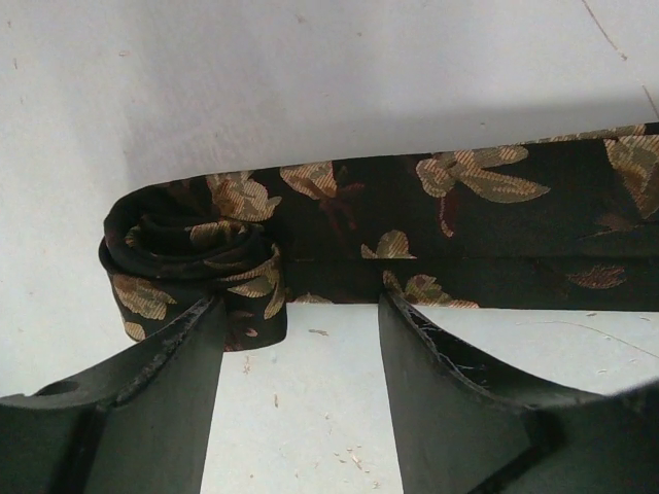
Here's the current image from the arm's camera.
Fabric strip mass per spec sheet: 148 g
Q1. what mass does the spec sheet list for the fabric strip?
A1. The spec sheet lists it at 148 g.

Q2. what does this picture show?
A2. A wrist-camera view of two dark gripper fingers next to a partly rolled strip of dark, gold-patterned fabric on a whitish surface.

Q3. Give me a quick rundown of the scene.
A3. A long strip of dark fabric with a gold and reddish leaf or flower pattern lies on a pale surface, rolled up at its left end. Two dark gripper fingers come in from the bottom edge, close to the fabric. The surface has a few scratches and small brown specks.

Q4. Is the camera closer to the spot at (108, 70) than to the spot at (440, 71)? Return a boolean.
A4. False

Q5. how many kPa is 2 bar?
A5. 2 bar is 200 kPa.

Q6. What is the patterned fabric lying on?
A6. A pale, scuffed flat surface

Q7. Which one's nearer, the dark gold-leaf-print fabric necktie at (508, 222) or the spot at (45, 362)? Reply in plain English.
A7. The dark gold-leaf-print fabric necktie at (508, 222) is closer.

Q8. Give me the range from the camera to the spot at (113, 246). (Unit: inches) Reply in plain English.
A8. 5.5 inches from the camera.

